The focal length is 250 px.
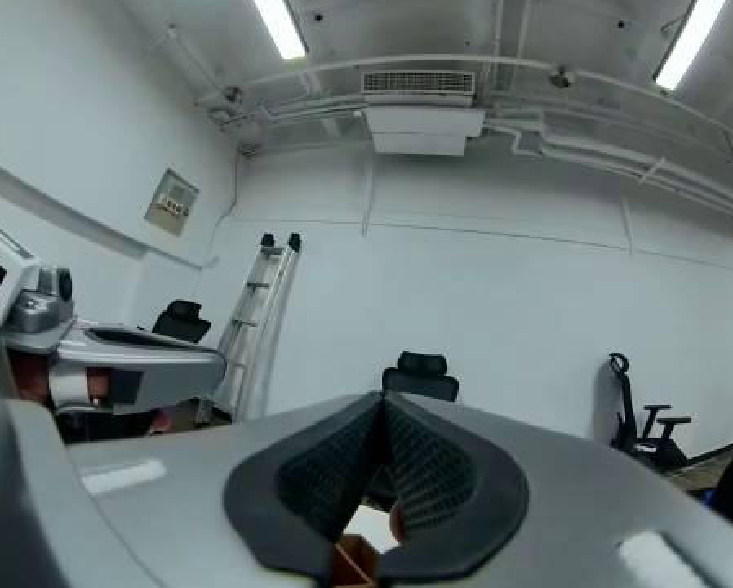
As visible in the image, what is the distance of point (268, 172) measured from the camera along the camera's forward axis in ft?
41.207

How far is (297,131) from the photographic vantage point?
37.405 ft

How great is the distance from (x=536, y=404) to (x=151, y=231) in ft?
54.436

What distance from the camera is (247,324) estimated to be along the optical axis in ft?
31.985

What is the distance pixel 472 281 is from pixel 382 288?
3429 millimetres

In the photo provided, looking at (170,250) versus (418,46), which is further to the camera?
(170,250)

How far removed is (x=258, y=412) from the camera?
946.2cm

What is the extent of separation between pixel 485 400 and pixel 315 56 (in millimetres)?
15055

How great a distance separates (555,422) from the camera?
696.7 cm

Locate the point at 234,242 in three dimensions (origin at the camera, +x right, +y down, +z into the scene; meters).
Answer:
(-6.718, -2.511, 11.669)

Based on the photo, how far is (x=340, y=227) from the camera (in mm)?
10624

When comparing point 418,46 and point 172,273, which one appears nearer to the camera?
point 418,46

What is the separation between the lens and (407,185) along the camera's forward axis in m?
10.408

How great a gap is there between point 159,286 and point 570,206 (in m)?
18.725

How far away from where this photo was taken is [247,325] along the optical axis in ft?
33.945

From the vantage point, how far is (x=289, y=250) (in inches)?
403.64

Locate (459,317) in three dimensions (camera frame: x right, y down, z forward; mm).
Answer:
(3349, 888, 8617)

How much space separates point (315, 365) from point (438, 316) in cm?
498.2

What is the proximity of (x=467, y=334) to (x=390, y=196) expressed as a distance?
661.5cm

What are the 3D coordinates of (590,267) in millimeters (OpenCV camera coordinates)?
(8910, -918, 7752)
